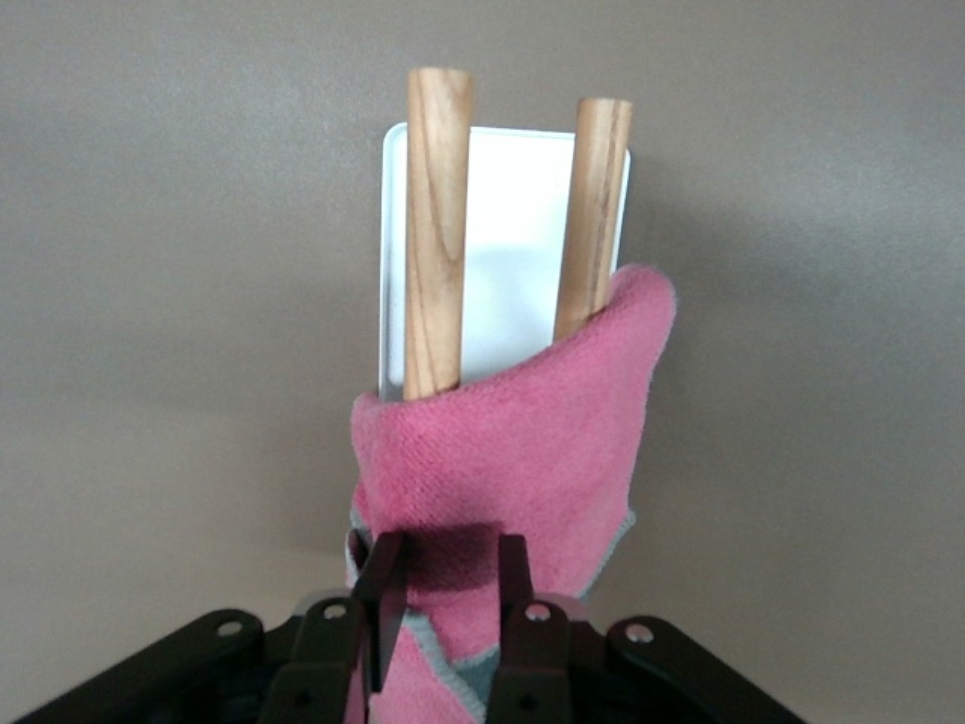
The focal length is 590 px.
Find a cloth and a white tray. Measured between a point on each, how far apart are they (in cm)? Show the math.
Cloth: at (523, 451), depth ≈ 16.2 cm
White tray: at (517, 166), depth ≈ 25.5 cm
Gap across the image ≈ 11.1 cm
Depth gap = 25.5 - 16.2 = 9.3 cm
Straight-line distance = sqrt(gap across the image^2 + depth gap^2) = sqrt(11.1^2 + 9.3^2) = 14.5 cm
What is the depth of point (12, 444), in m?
0.301
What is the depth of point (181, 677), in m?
0.098
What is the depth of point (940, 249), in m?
0.269
